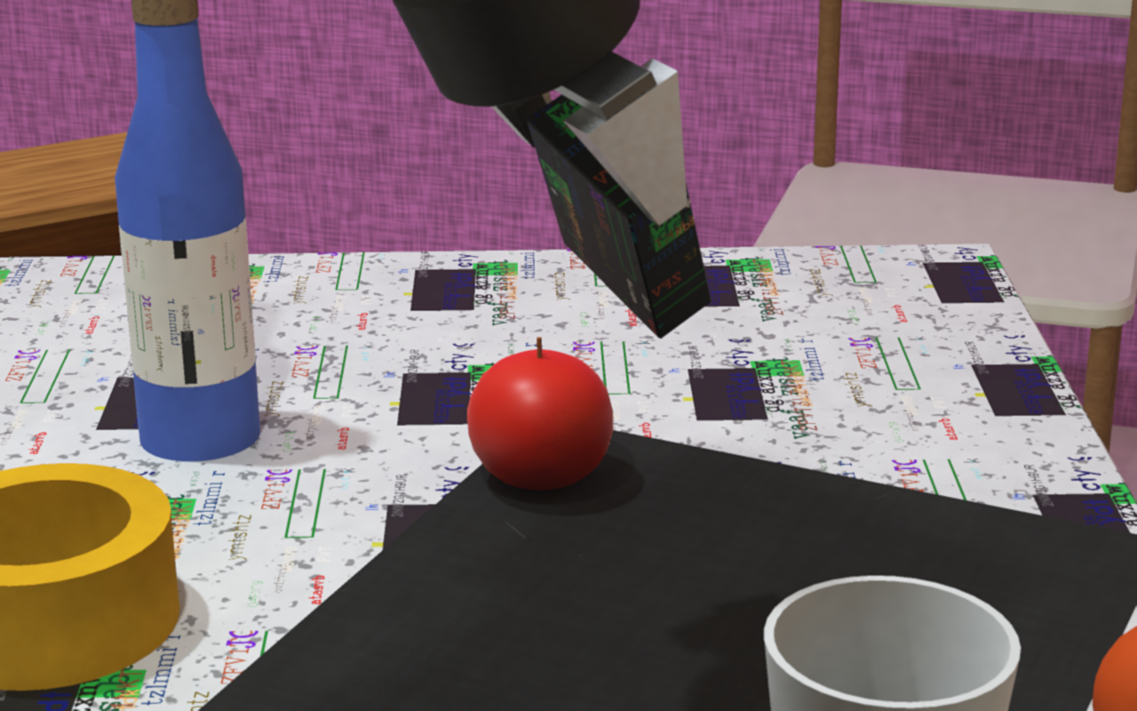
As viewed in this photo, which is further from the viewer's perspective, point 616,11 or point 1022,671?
point 1022,671

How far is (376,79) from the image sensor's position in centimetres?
327.7

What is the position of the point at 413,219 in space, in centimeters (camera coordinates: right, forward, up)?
(-23.9, 335.2, 20.9)

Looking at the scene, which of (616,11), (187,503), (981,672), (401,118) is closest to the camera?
(981,672)

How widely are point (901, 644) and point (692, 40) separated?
2.443 metres

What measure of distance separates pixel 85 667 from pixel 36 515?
0.095 metres

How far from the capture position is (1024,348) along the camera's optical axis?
3.882 feet

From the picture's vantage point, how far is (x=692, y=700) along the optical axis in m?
0.863

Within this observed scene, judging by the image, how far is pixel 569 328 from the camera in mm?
1214

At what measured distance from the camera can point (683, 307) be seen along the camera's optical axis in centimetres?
84.6

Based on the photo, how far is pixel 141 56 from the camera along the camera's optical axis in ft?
3.286

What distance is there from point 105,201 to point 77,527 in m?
0.876

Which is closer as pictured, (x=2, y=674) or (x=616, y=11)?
(x=616, y=11)

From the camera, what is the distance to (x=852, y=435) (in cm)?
108.6

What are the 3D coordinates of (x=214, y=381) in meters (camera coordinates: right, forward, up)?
(-0.171, 1.050, -0.013)

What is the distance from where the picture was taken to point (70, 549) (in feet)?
3.126

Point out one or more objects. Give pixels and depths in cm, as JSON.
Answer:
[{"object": "box", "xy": [619, 228], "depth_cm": 80.2}]

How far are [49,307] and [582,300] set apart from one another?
305mm
